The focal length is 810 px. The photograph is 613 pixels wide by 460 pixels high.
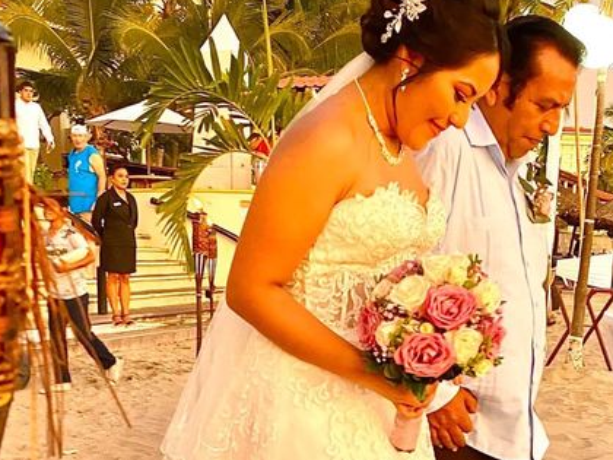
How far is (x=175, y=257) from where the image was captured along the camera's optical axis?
12.0m

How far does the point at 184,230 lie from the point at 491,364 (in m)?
6.99

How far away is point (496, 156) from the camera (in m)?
2.28

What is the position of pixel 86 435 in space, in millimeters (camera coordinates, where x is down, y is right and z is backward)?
(1418, -1515, -5587)

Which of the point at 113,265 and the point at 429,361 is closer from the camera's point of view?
the point at 429,361

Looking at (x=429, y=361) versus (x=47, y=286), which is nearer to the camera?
(x=47, y=286)

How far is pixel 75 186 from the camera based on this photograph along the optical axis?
10.7 m

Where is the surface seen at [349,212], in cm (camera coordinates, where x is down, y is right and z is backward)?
(-4, 9, -181)

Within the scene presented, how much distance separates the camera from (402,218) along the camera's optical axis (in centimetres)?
187

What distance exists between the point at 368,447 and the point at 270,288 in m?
0.44

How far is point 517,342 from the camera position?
2213 millimetres

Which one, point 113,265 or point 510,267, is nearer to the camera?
point 510,267

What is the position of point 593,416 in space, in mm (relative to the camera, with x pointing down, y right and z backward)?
(1377, 2116, -6217)

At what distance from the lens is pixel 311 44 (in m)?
21.7

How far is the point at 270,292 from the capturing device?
1.71 meters

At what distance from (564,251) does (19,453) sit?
17.4 m

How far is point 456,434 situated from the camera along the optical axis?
6.99 feet

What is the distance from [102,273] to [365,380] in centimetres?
876

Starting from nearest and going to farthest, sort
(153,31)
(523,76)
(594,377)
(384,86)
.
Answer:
1. (384,86)
2. (523,76)
3. (594,377)
4. (153,31)

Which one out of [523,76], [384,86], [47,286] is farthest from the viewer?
[523,76]

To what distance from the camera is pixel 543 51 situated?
228 cm

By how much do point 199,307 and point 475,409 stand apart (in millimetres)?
4621

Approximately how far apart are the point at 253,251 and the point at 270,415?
1.36ft
